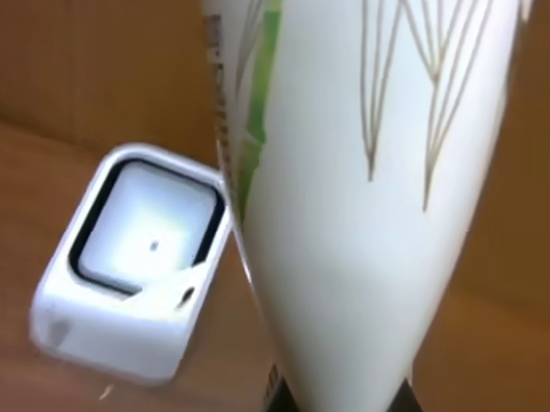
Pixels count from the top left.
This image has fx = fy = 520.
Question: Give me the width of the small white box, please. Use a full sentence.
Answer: The small white box is roughly 8.7 cm across.

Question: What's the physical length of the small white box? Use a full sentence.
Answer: Measured end to end, the small white box is approximately 14.1 cm.

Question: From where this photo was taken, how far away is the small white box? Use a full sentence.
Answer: From the viewpoint of this photo, the small white box is 30.0 cm away.

